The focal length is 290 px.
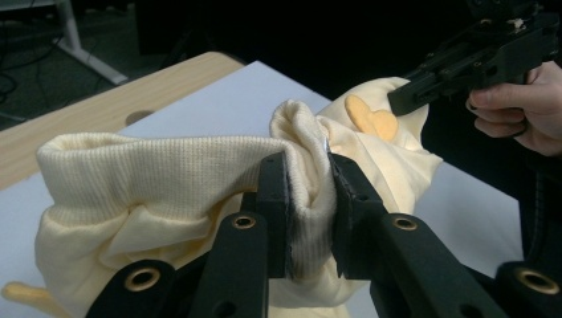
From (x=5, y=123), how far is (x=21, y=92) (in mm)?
204

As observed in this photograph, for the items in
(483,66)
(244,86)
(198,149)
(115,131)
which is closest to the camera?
(198,149)

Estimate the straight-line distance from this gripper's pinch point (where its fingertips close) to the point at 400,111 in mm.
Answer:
163

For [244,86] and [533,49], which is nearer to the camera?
[533,49]

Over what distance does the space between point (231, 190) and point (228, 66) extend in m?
0.481

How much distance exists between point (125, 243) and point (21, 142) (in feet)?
1.075

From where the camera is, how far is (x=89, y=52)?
150.5cm

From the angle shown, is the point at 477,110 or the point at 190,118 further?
the point at 190,118

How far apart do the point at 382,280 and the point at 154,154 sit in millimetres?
77

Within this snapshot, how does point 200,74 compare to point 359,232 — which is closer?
point 359,232

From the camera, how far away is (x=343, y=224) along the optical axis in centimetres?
7.9

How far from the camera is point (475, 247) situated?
1.192 feet

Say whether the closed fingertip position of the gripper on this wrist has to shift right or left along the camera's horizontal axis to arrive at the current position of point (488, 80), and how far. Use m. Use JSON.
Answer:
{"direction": "right", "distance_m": 0.150}

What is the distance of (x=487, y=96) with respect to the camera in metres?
0.232

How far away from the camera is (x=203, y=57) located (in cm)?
54.5

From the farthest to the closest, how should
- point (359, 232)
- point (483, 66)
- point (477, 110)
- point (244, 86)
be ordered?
1. point (244, 86)
2. point (477, 110)
3. point (483, 66)
4. point (359, 232)

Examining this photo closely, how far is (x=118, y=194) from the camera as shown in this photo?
0.094m

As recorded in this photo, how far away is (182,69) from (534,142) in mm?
492

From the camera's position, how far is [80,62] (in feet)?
4.764

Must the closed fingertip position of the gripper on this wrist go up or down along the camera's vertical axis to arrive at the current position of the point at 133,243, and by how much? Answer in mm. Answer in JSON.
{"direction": "down", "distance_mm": 22}

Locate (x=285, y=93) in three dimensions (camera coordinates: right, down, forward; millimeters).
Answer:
(8, -113, 494)

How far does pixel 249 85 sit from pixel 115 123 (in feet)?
0.691

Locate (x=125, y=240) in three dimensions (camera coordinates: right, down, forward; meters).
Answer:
(-0.054, 0.028, 0.099)

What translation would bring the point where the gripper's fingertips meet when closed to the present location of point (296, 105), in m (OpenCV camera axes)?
(-0.003, -0.030, 0.005)

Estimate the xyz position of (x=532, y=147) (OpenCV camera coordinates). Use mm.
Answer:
(243, -11, 276)

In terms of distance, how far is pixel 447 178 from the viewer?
1.462ft

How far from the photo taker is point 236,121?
1.349ft
